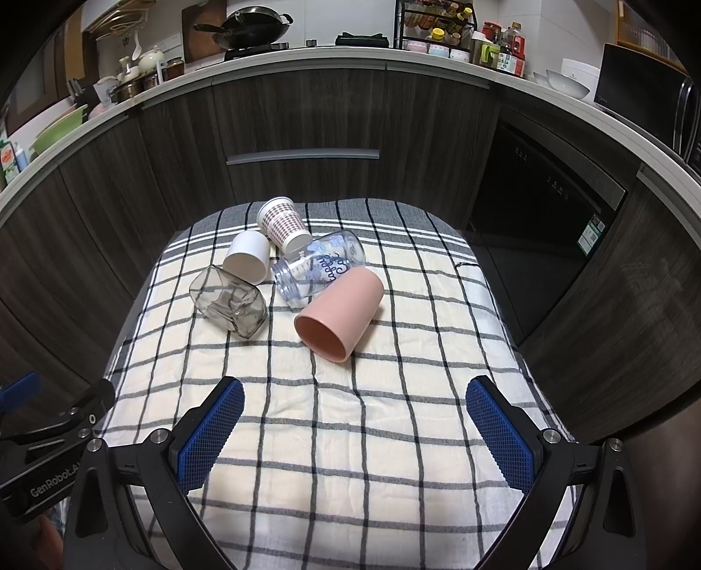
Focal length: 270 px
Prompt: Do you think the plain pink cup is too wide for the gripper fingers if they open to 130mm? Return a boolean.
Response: False

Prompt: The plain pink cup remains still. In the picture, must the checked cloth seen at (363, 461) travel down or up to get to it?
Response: up

